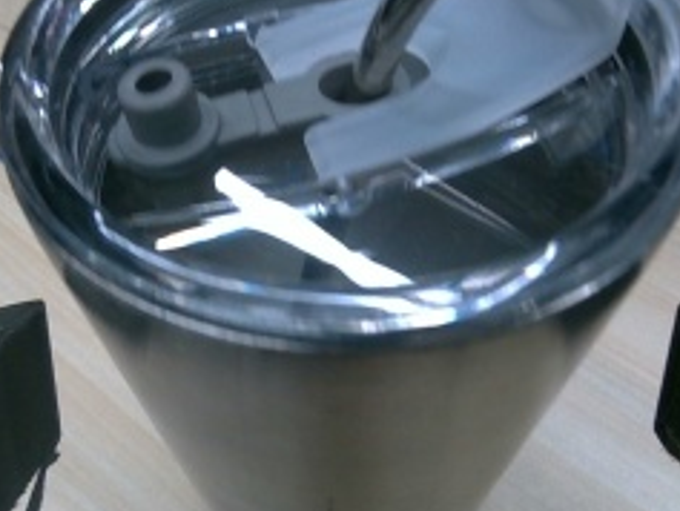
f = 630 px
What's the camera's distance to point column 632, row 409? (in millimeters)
224 millimeters

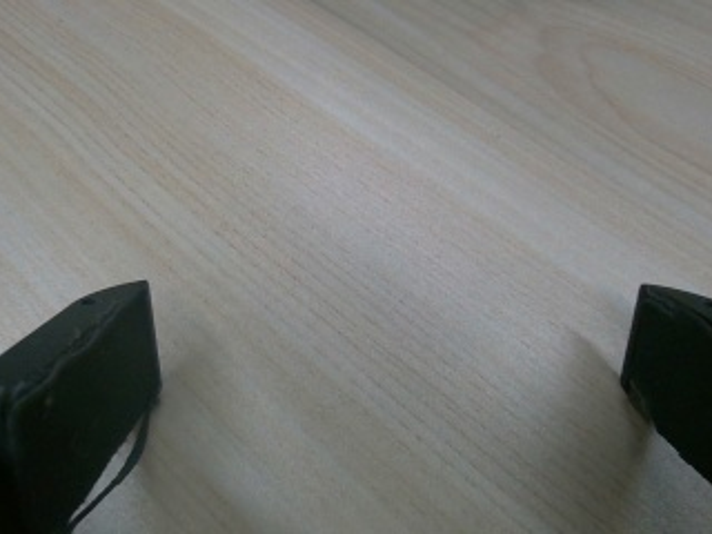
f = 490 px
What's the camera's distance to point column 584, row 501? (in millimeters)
88 millimeters

